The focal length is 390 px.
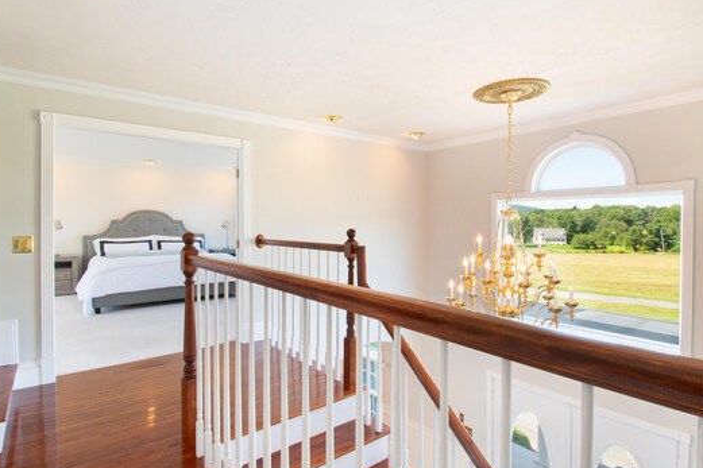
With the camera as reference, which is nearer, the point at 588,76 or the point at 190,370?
the point at 190,370

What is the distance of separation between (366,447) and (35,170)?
302cm

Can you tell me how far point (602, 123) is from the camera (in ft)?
12.4

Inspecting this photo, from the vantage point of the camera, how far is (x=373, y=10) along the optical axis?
1999mm

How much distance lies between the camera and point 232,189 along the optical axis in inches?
340

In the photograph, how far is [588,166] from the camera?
3.97m

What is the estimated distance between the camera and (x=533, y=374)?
167 inches

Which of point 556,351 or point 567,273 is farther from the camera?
point 567,273

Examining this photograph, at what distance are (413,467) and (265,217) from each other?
287cm

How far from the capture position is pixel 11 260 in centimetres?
283

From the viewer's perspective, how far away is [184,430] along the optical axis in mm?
2194

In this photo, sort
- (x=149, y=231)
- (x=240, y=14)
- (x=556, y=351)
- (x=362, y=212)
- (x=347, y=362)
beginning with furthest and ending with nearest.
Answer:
1. (x=149, y=231)
2. (x=362, y=212)
3. (x=347, y=362)
4. (x=240, y=14)
5. (x=556, y=351)

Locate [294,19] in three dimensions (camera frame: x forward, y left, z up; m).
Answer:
(2.10, 0.30, 1.15)

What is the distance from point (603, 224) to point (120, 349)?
490 cm

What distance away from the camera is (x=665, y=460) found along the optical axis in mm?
3403

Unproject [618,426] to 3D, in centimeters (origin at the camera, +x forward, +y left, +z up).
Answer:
(362, -242, -175)

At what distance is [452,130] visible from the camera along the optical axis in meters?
4.54

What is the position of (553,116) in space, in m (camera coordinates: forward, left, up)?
(3.98, -2.04, 1.18)

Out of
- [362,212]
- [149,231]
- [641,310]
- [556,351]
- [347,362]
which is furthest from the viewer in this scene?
[149,231]

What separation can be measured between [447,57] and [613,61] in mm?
1115

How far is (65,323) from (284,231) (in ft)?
9.89

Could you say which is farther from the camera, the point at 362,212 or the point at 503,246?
the point at 362,212

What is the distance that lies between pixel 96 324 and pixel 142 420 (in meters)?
2.77
